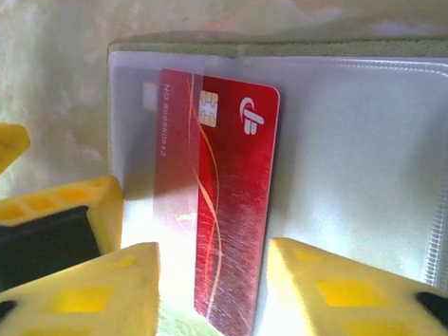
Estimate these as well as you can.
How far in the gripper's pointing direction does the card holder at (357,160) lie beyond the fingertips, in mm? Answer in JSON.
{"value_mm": 18}
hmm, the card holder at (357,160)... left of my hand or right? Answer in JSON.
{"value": "right"}
